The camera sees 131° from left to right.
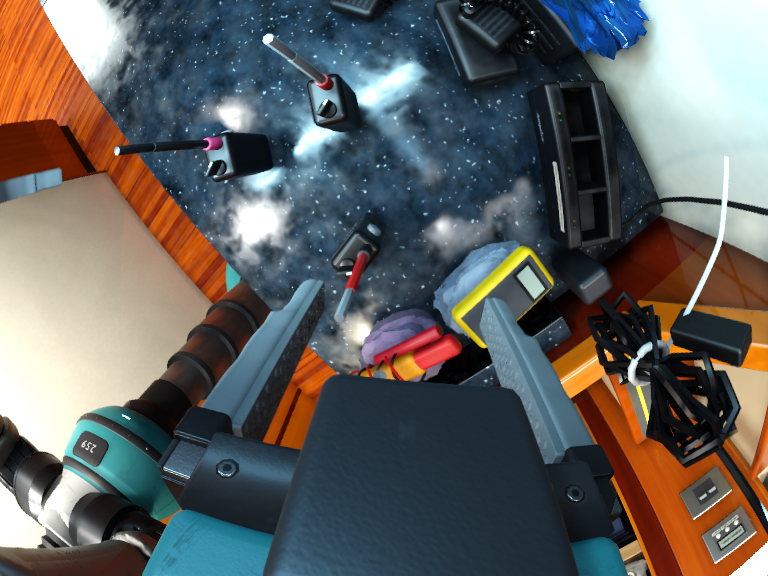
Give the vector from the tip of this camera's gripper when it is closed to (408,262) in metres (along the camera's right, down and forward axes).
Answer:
(0.023, -0.042, 0.280)

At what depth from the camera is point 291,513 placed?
0.027m

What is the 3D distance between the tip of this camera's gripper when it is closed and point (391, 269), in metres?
0.287

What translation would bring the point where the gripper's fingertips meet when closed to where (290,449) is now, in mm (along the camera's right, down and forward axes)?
(-29, 24, -109)

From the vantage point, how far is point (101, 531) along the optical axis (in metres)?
0.213

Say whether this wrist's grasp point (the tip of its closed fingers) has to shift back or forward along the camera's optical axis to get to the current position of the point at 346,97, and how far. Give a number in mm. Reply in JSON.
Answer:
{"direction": "forward", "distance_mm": 116}

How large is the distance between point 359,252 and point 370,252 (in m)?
0.011

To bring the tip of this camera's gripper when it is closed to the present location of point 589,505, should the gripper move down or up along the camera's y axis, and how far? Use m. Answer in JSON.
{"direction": "down", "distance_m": 0.034}

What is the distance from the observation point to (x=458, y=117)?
36.9cm

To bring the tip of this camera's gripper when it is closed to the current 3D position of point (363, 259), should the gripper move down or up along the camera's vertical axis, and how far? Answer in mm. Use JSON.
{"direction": "up", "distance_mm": 33}

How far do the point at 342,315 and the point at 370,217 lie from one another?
0.730 ft

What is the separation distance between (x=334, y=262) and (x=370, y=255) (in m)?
0.047

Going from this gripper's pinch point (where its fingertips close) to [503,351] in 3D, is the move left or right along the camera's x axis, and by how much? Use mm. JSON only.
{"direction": "right", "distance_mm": 37}

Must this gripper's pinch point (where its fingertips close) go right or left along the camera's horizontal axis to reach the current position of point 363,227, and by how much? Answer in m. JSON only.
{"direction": "left", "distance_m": 0.031}

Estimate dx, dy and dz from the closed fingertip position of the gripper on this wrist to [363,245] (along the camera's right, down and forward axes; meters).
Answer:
(-0.030, -0.049, 0.152)

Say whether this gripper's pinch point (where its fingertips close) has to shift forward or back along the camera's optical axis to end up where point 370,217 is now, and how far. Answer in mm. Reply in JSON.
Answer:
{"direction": "forward", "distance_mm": 226}

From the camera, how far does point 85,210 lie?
3.529ft

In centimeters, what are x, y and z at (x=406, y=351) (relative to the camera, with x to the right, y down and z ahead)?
(2.8, 7.8, 40.7)

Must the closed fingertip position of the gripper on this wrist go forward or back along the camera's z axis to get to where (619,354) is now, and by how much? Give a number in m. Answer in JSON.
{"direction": "back", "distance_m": 0.037}

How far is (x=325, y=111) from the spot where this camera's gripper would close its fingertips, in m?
0.199
